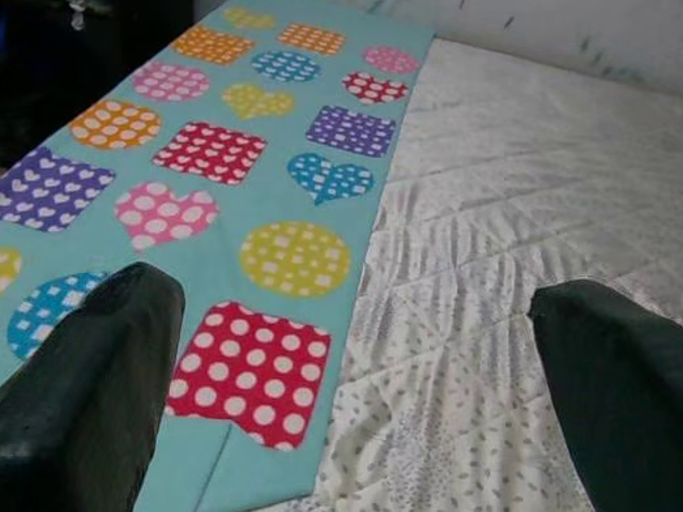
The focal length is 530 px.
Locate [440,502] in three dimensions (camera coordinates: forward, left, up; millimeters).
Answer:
(438, -81, -203)

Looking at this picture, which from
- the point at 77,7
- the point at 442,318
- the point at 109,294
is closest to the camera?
the point at 109,294

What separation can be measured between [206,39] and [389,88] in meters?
0.367

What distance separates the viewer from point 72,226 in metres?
0.606

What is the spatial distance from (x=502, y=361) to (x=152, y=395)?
52.8cm

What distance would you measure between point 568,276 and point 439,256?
0.168 metres

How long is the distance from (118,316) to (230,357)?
451 mm

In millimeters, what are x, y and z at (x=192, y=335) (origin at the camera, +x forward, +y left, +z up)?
(519, 147, -78)

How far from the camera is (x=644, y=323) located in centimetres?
7.8

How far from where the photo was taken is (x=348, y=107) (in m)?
0.940

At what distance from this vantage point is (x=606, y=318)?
0.082 m

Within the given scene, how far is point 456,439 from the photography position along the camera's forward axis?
0.485m

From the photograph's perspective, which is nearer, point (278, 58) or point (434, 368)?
point (434, 368)

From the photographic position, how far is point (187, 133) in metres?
0.793

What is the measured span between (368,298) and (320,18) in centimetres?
85.7

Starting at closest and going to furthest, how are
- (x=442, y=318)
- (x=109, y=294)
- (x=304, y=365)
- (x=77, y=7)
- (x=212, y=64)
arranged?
(x=109, y=294) → (x=304, y=365) → (x=442, y=318) → (x=212, y=64) → (x=77, y=7)

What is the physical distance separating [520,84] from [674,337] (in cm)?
120.8

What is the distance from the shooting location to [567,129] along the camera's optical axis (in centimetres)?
103.7

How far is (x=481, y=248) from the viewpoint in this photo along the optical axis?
2.316 ft

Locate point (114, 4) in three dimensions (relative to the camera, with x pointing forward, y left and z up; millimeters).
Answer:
(1093, 467, 515)

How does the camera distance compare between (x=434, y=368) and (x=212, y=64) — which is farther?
(x=212, y=64)

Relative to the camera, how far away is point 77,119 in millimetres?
773

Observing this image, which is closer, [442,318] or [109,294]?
[109,294]
